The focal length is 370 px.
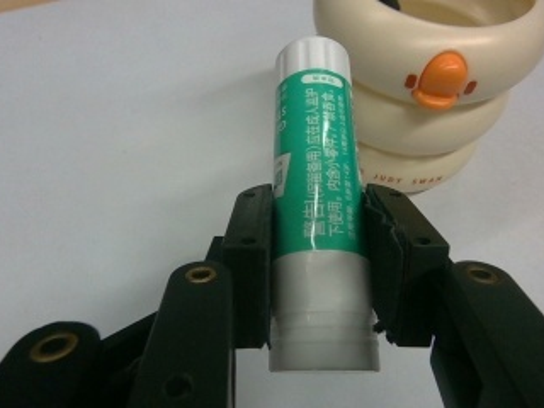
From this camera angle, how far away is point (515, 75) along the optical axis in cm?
14.1

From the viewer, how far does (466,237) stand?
0.644 ft

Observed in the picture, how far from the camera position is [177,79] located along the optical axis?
0.858 feet

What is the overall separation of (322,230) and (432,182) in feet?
0.452

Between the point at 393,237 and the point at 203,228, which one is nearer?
the point at 393,237

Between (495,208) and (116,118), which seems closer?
(495,208)

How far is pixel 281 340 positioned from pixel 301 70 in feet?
0.227

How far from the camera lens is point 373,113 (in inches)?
6.50

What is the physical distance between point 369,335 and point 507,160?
20.3 cm

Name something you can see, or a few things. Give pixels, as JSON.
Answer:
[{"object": "cream ring-stacked pen holder", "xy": [436, 77]}]

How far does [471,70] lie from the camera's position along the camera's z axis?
0.132 m

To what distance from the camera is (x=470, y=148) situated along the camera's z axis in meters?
0.191

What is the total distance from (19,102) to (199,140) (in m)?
0.126

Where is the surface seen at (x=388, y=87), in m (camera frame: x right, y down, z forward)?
(0.047, -0.047, 0.149)

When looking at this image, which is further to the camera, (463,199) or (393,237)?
(463,199)

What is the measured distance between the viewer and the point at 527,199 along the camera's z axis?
0.210 m

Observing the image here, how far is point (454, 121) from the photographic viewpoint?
15.9 centimetres

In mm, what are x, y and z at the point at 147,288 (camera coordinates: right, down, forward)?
(-61, 41, 182)
